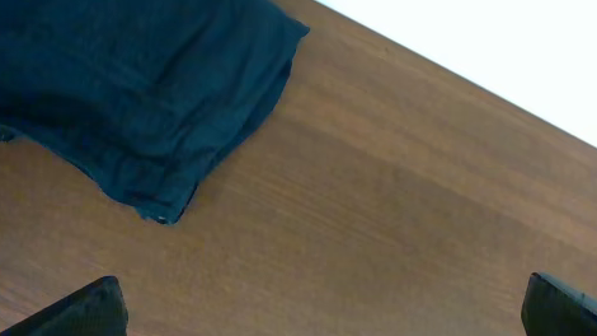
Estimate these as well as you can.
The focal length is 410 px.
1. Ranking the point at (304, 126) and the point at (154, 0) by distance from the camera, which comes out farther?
the point at (304, 126)
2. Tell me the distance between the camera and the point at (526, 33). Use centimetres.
40.6 centimeters
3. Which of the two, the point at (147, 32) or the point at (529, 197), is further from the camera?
the point at (529, 197)
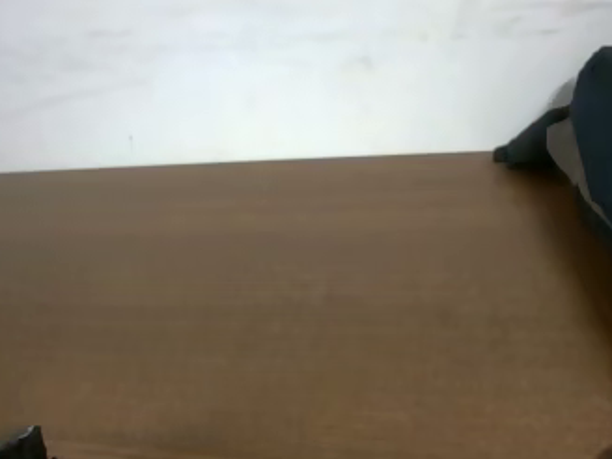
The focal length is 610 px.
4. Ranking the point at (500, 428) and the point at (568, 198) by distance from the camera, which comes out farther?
the point at (568, 198)
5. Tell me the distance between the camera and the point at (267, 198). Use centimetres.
57.8 centimeters
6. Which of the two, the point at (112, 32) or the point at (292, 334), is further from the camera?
the point at (112, 32)
